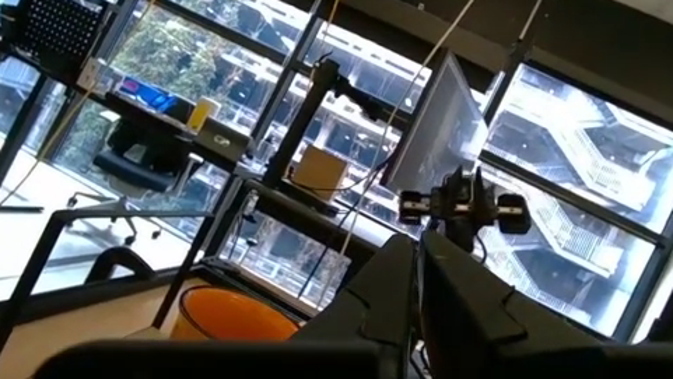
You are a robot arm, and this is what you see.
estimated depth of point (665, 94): 3.07 metres
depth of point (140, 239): 3.35 metres
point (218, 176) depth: 3.44 metres
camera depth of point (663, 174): 3.13 metres
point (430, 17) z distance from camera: 3.31 metres
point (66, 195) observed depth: 3.45 metres
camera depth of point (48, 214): 3.08 metres
